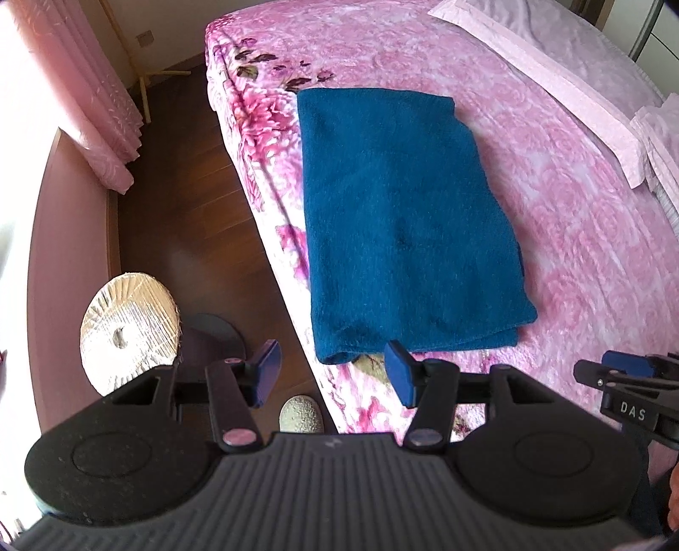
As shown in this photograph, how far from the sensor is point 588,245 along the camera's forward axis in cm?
43.3

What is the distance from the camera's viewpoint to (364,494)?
4.5cm

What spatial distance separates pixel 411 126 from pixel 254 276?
0.70 m

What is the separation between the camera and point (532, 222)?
17.58 inches

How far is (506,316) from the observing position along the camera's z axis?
0.38 metres

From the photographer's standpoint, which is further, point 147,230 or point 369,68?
point 147,230

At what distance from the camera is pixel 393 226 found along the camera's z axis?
0.39 m

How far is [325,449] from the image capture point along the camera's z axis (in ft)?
0.19

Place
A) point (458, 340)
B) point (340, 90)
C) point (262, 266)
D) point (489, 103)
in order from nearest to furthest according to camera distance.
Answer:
point (458, 340)
point (340, 90)
point (489, 103)
point (262, 266)

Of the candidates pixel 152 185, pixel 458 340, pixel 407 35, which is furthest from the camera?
pixel 152 185

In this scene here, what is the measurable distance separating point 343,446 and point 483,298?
374mm

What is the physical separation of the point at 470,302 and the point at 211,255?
876 millimetres

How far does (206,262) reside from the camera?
101.3 cm

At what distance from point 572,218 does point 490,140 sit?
21.5 centimetres

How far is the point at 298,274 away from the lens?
0.43m

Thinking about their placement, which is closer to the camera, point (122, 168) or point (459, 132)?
point (459, 132)

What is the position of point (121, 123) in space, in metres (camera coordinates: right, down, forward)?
(-0.873, -0.631, 0.985)

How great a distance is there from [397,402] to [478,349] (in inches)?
4.93

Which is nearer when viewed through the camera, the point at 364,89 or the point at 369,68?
the point at 364,89

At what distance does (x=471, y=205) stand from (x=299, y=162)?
273 millimetres

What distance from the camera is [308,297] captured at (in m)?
0.42

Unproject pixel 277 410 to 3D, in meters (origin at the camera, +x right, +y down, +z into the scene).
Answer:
(-0.167, 0.402, 0.883)

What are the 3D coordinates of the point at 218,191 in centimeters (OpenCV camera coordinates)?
(-42.4, -31.6, 109.7)
